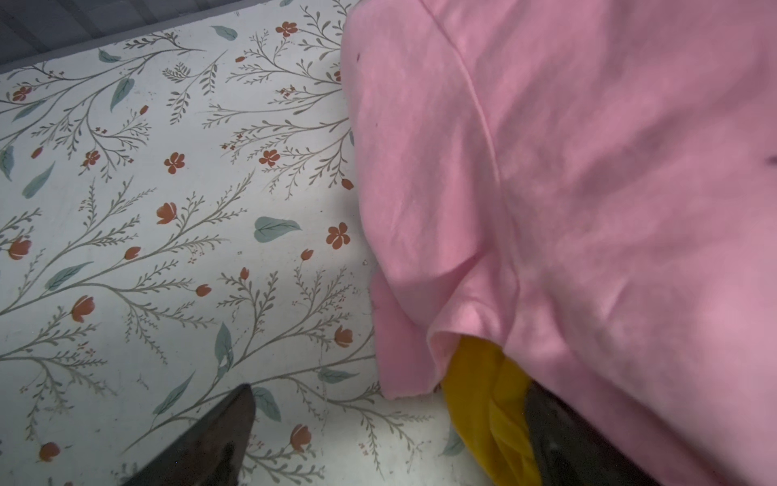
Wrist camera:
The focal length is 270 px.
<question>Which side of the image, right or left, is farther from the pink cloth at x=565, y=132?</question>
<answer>left</answer>
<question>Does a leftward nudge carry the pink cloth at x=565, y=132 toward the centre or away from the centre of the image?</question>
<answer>toward the centre</answer>
